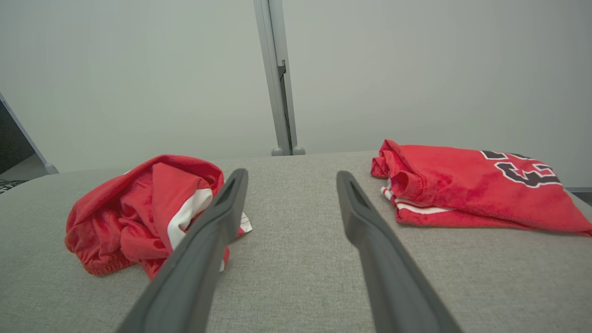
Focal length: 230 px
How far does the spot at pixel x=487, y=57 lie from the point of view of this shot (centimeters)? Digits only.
54.8
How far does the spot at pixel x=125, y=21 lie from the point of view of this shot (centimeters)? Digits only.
59.1
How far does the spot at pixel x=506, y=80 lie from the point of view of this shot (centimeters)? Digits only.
56.7
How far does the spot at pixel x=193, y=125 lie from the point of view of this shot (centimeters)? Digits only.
72.8
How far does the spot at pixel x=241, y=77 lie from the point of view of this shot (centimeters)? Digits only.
63.8
